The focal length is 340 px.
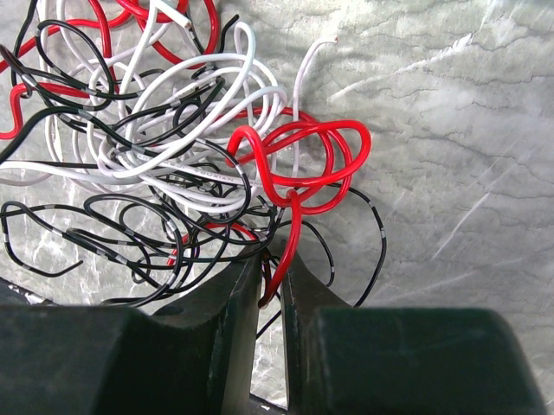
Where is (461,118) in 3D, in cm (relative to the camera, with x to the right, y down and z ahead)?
(5.8, -2.8, 10.9)

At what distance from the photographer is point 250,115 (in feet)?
0.425

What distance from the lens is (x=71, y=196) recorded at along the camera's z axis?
0.190 meters

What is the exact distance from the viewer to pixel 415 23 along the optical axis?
0.104 metres

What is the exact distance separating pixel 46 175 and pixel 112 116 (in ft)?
0.233

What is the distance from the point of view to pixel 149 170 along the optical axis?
127 millimetres

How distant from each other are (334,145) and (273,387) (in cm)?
13.9

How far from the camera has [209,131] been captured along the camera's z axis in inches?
4.83

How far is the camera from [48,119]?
0.559 feet

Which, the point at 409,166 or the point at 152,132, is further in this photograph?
the point at 152,132

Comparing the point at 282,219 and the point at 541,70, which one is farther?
the point at 282,219

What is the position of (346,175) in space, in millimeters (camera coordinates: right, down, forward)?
(20, -10, 111)

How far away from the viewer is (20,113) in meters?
0.159

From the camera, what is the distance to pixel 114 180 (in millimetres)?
130

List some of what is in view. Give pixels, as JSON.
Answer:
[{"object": "cables", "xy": [164, 146]}]

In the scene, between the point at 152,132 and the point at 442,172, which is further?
the point at 152,132

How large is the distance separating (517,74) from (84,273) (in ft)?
0.782

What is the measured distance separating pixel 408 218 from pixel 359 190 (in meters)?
0.021
